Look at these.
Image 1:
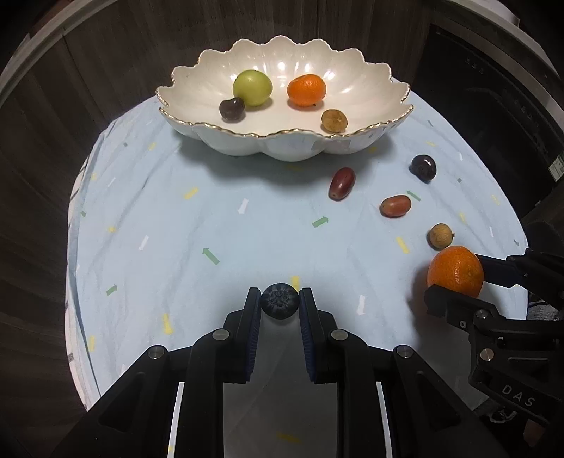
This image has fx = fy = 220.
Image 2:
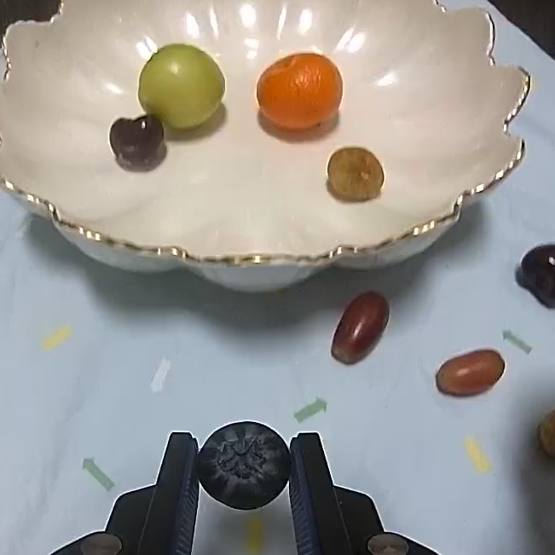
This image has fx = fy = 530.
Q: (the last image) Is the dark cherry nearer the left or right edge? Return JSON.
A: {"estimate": "left"}
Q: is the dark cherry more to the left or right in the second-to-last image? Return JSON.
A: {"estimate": "right"}
